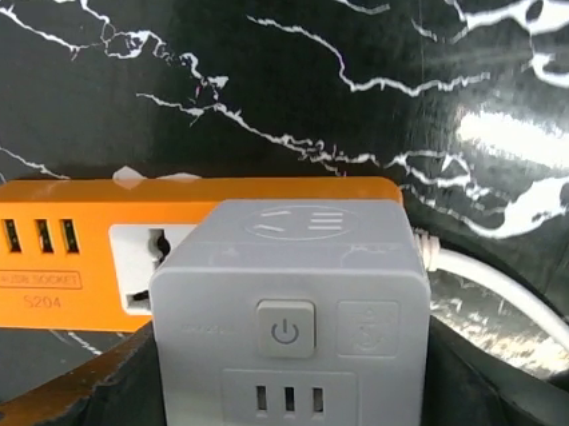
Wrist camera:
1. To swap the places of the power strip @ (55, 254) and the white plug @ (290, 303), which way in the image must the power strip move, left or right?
Right
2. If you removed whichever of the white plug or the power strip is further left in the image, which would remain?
The white plug
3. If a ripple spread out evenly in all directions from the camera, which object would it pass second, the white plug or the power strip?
The power strip
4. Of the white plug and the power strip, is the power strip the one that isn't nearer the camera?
Yes
